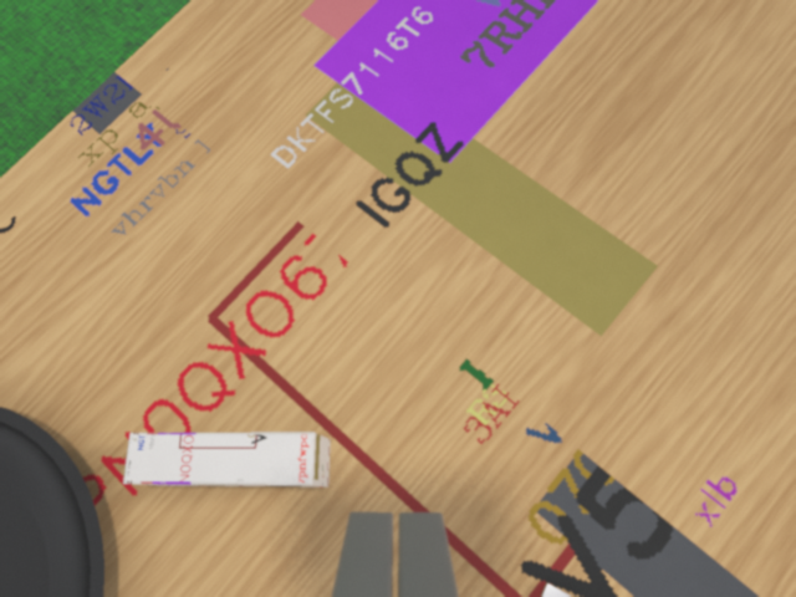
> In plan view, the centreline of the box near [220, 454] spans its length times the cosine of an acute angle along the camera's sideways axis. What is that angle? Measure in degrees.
1°
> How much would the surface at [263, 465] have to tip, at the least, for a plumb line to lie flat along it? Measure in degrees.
90°
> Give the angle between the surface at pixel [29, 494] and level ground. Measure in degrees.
18°
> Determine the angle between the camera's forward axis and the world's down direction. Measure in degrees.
18°
